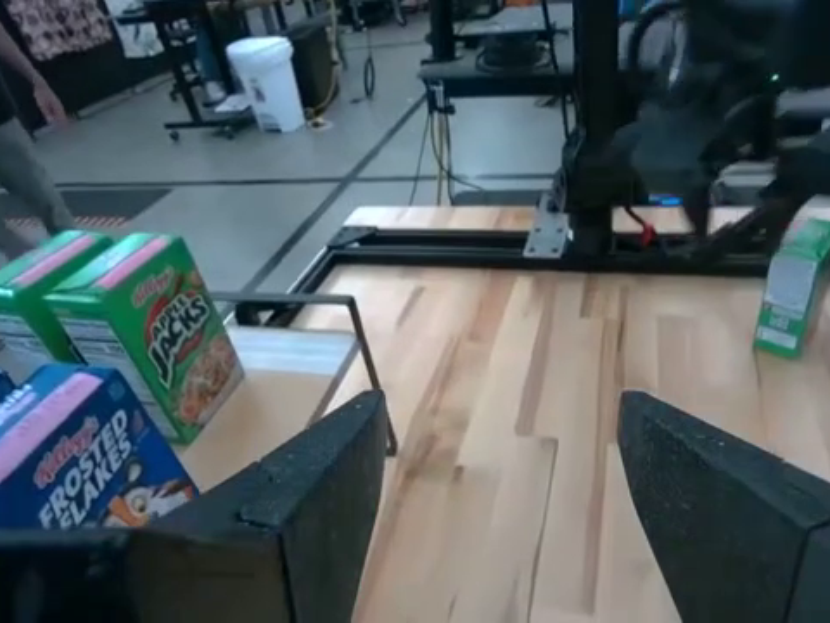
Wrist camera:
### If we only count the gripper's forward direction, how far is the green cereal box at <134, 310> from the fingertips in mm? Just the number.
205

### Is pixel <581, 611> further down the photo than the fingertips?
yes

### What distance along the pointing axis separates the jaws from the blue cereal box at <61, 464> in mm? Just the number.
89

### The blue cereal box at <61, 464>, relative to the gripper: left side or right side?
left

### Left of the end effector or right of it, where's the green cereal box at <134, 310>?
left

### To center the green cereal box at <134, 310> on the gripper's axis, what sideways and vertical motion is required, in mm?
left: 194, down: 51

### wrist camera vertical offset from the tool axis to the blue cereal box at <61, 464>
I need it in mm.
down: 74

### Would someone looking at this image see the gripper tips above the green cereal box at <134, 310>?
no

